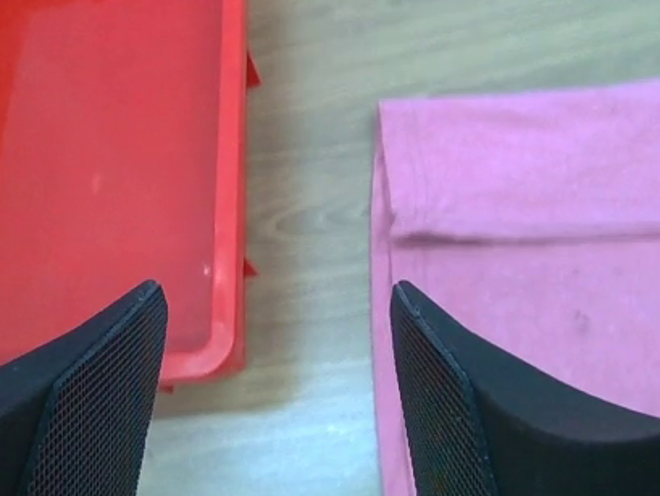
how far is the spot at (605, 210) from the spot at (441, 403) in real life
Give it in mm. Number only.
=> 312
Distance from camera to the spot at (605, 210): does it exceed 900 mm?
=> nope
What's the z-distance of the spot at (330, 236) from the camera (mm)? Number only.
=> 402
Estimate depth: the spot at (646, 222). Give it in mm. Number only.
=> 368
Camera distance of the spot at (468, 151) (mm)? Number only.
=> 399
